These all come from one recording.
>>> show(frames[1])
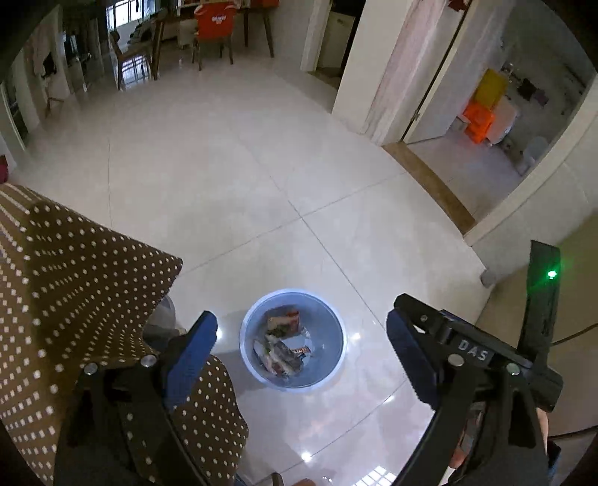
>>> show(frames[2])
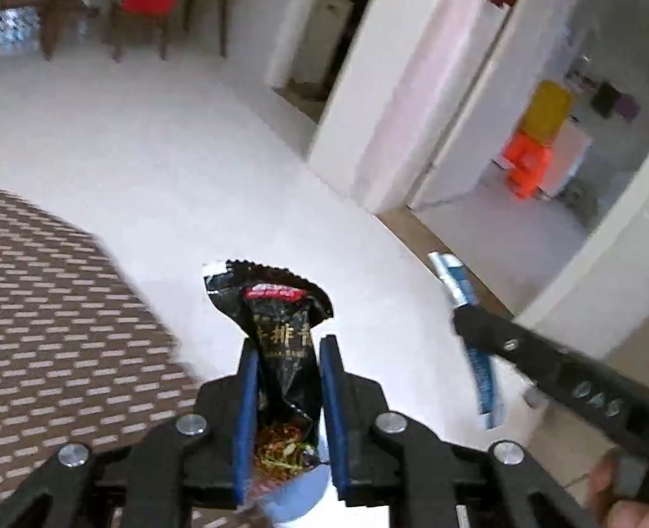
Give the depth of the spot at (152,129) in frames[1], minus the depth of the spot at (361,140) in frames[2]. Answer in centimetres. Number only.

-51.5

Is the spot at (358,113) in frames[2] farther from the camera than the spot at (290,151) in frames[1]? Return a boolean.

True

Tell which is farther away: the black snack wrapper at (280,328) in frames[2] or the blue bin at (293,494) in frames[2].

blue bin

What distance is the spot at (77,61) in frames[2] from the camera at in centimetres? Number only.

187.3

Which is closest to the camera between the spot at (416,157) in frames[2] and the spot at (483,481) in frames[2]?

spot at (483,481) in frames[2]

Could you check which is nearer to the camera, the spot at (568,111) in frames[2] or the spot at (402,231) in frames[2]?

spot at (402,231) in frames[2]

